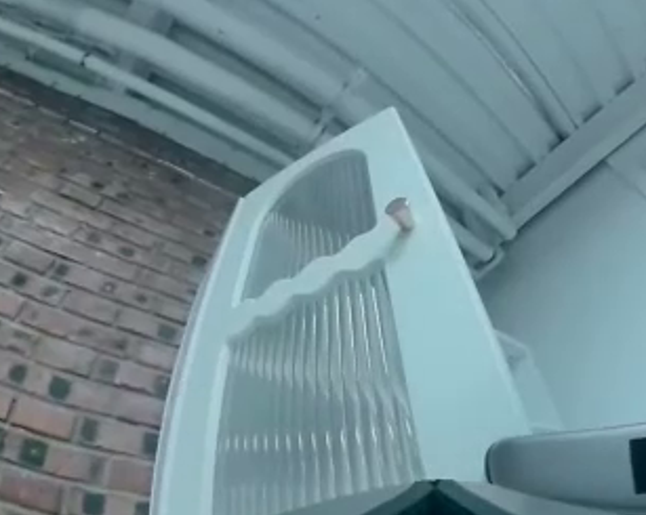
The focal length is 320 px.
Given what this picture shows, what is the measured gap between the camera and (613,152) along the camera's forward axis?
3.890ft

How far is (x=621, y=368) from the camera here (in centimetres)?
77.8

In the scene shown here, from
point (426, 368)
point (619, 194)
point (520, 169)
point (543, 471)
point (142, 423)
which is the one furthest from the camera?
point (520, 169)

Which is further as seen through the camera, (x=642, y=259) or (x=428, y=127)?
(x=428, y=127)

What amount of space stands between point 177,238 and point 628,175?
6.002 feet

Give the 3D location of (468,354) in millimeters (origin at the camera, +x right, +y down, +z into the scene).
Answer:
(74, 50, 148)

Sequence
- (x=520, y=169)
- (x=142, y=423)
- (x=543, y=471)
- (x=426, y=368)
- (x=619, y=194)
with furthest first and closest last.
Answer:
(x=520, y=169), (x=619, y=194), (x=142, y=423), (x=426, y=368), (x=543, y=471)

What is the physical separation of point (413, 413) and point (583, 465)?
0.295 feet

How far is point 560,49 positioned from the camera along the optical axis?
44.67 inches

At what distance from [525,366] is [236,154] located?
1308 millimetres

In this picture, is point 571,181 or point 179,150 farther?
point 571,181

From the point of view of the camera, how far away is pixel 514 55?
119.2 centimetres

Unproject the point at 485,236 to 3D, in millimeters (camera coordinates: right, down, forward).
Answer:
(793, -132, 1467)

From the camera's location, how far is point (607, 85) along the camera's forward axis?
1.171 meters

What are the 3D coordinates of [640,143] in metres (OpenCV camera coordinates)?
(1.488, -0.682, 1.078)

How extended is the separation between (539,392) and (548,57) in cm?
150.1

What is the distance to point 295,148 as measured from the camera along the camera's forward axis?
47.65 inches

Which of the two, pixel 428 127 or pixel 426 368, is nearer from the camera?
pixel 426 368

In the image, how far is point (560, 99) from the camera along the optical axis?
1.274 metres

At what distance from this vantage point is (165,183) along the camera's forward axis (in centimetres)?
102.0

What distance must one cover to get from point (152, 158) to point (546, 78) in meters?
1.659

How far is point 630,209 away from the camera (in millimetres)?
1011

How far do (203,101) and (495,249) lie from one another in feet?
4.533
